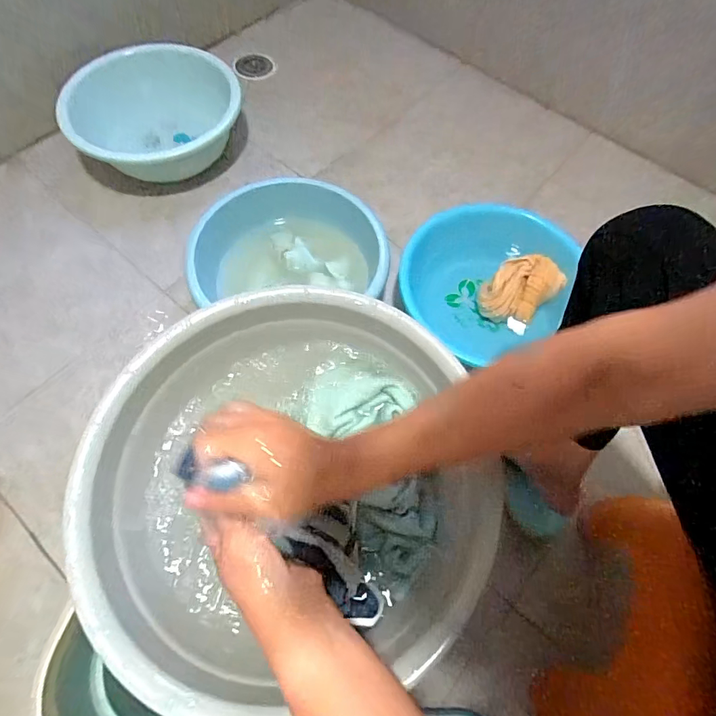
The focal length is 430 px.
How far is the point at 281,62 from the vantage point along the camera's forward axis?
1.014 metres

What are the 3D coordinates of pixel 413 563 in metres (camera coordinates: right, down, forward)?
(0.048, 0.178, 0.376)

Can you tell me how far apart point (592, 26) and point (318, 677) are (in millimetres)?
1213

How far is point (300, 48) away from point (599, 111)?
2.387 feet

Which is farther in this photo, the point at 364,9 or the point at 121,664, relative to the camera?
the point at 364,9

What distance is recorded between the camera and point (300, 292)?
414mm

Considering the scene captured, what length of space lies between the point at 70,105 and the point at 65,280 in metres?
0.326

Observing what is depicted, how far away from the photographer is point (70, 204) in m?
0.883

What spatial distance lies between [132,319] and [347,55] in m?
0.778

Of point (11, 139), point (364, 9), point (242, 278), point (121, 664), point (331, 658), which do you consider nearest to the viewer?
point (331, 658)

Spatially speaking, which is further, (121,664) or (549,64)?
(549,64)

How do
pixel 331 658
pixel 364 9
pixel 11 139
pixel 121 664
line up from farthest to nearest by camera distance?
pixel 11 139 > pixel 364 9 > pixel 121 664 > pixel 331 658

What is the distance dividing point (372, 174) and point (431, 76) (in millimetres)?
341

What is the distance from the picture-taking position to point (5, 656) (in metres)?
0.594

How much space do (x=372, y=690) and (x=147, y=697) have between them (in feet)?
0.512

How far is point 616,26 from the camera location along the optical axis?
3.024 ft

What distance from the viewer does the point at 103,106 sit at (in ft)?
2.721

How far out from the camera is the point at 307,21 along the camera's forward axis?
36.68 inches

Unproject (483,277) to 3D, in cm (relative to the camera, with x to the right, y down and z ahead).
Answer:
(23.4, -15.1, 79.0)

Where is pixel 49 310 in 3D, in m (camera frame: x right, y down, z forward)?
(-0.549, -0.085, 0.774)

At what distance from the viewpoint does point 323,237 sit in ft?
2.648

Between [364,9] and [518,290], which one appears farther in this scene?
[364,9]

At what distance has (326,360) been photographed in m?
0.452
